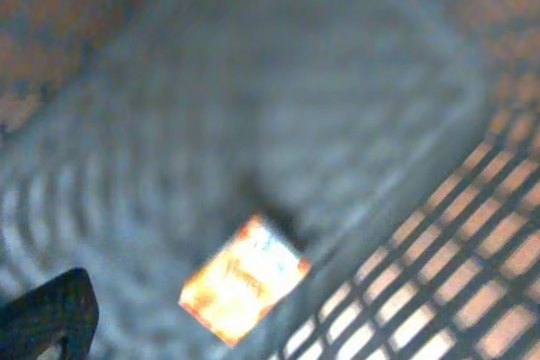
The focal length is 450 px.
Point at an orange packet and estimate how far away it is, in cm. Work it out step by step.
Position in the image: (246, 278)
Endpoints: (215, 255), (270, 309)
Apparent size = sqrt((270 - 215)^2 + (309 - 255)^2) = 77 px
Real size: about 5.6 cm
Distance = focal length * real size / apparent size = 450 * 5.6 / 77 = 32.7 cm
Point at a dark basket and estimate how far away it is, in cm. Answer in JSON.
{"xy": [292, 88], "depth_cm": 33.2}
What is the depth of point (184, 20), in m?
0.31
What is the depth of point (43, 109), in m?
0.29
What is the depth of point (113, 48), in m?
0.30
